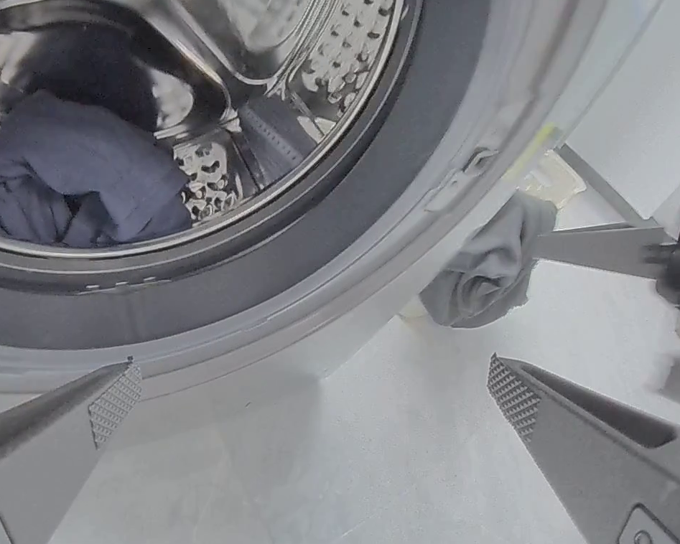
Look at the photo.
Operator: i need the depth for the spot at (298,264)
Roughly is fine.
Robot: In this image, the depth of the spot at (298,264) is roughly 0.26 metres.
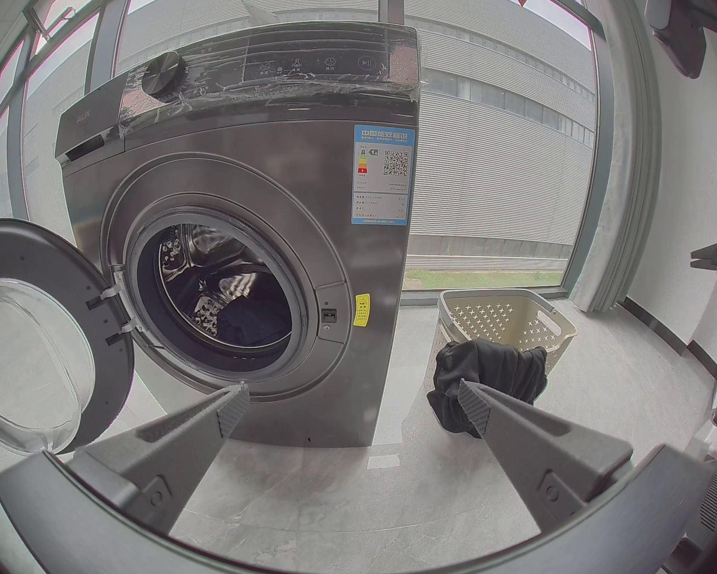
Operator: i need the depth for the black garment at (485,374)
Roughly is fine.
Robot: In this image, the depth of the black garment at (485,374) is roughly 0.42 metres.
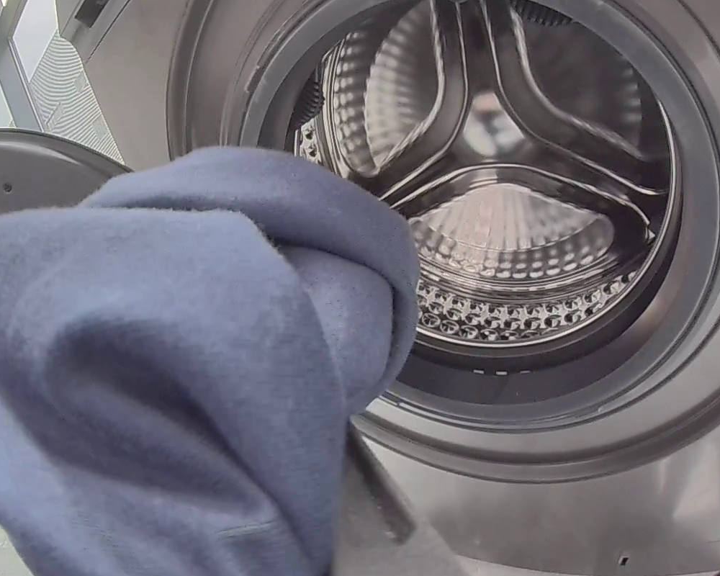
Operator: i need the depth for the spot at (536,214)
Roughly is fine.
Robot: In this image, the depth of the spot at (536,214) is roughly 0.47 metres.
